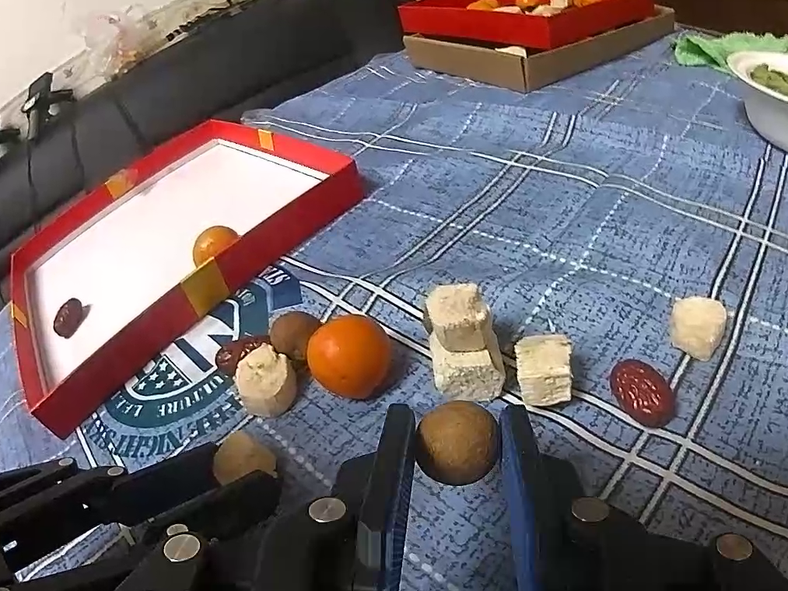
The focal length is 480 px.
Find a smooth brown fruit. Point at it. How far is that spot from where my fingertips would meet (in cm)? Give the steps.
Where the fingertips would meet: pixel (457, 438), depth ≈ 12.9 cm
Smooth brown fruit: pixel (458, 442), depth ≈ 11.1 cm
Ahead = object depth - fingertip depth = 11.1 - 12.9 = -1.8 cm
Right of the fingertips ≈ 0.0 cm
Down from the fingertips ≈ -0.4 cm
Total distance = √(ahead² + right² + down²) = √((-1.8)² + 0.0² + (-0.4)²) = 1.8 cm
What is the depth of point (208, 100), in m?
1.048
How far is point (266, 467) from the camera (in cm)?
16.2
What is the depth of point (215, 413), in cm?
20.1
